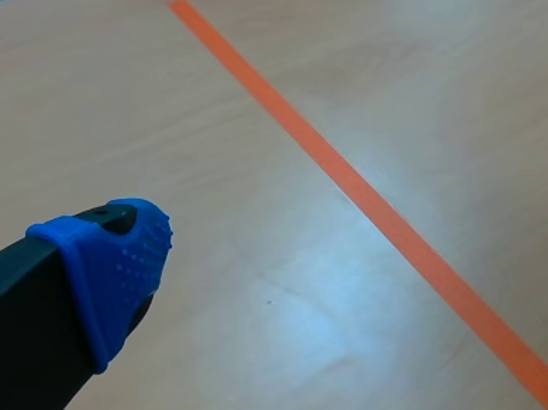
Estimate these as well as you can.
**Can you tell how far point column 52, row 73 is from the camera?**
The camera is 19.2 inches from point column 52, row 73.

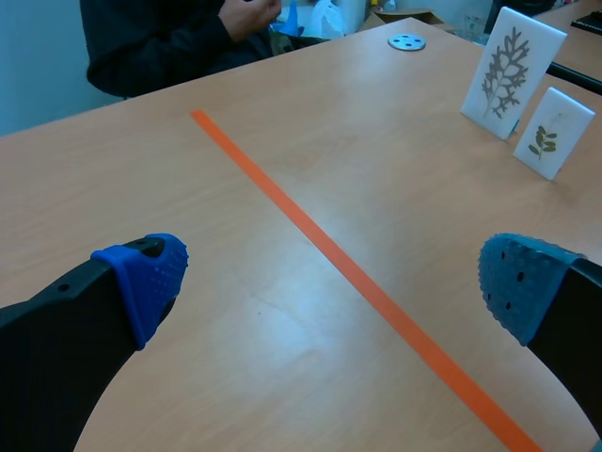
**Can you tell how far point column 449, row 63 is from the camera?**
The camera is 24.8 inches from point column 449, row 63.

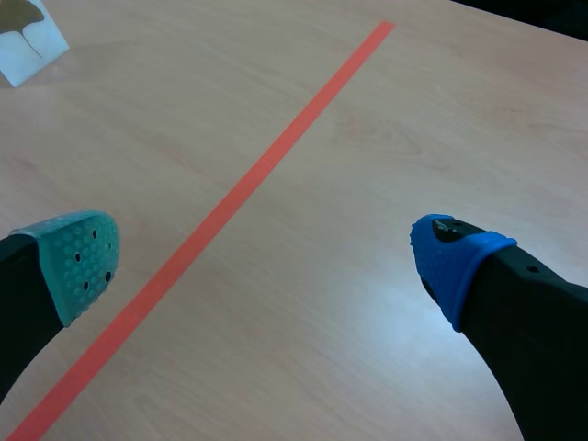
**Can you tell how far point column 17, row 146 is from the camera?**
The camera is 15.6 inches from point column 17, row 146.

